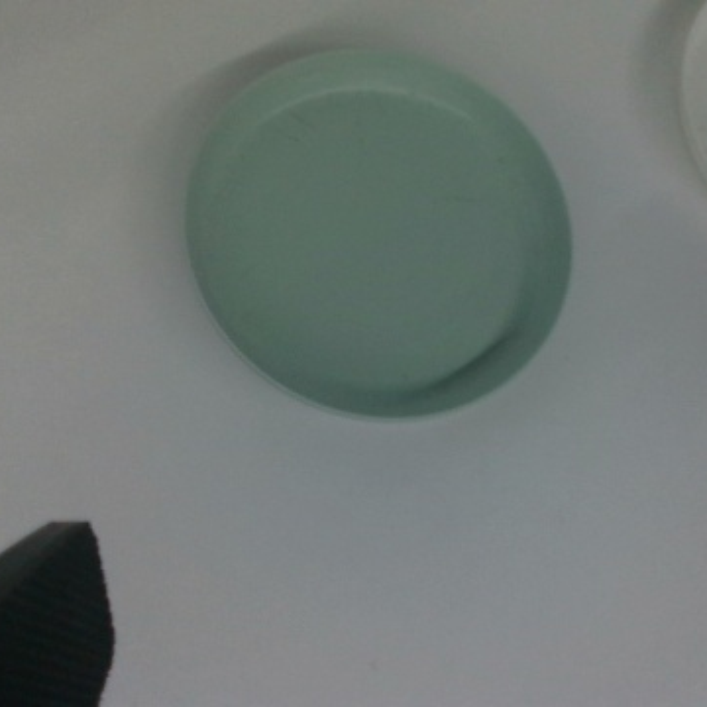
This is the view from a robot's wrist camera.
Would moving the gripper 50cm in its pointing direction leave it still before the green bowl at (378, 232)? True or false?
false
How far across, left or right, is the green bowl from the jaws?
left: 2.1cm
